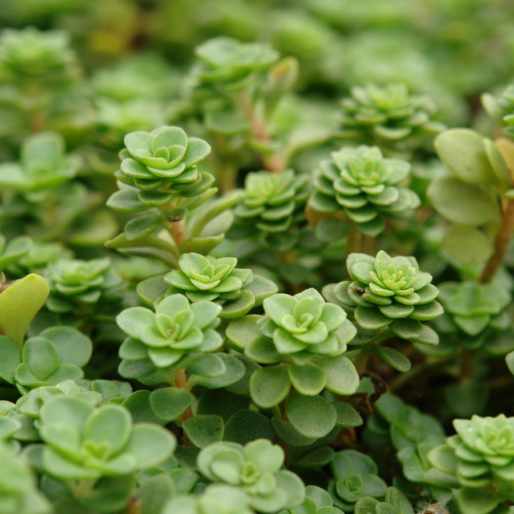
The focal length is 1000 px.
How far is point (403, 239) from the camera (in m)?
0.23
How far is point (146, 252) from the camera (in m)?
0.20
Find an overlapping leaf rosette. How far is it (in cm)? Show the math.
Position in the image: (298, 355)
Endpoints: (272, 295), (328, 431)
Span in the image = sqrt((328 - 272)**2 + (431 - 295)**2) = 147 px
Actual span ~ 2.4 cm
Distance from the camera = focal length * actual span / span in the image = 1000 * 2.4 / 147 = 16.3 cm
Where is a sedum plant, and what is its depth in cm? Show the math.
Position in the image: (362, 187)
Endpoints: (314, 179), (418, 198)
Span in the image = sqrt((418 - 314)**2 + (198 - 179)**2) = 106 px
Actual span ~ 2.1 cm
Distance from the camera = focal length * actual span / span in the image = 1000 * 2.1 / 106 = 19.8 cm
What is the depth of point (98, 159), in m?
0.24
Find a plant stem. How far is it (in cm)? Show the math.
Position in the image: (188, 411)
Endpoints: (180, 369), (189, 447)
Span in the image = sqrt((189 - 180)**2 + (447 - 369)**2) = 79 px
Actual span ~ 1.4 cm
Distance from the camera = focal length * actual span / span in the image = 1000 * 1.4 / 79 = 17.7 cm
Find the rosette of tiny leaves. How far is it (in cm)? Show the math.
Position in the image: (98, 446)
Endpoints: (41, 435), (164, 459)
Span in the image = sqrt((164 - 41)**2 + (459 - 435)**2) = 125 px
Actual span ~ 1.8 cm
Distance from the camera = focal length * actual span / span in the image = 1000 * 1.8 / 125 = 14.4 cm
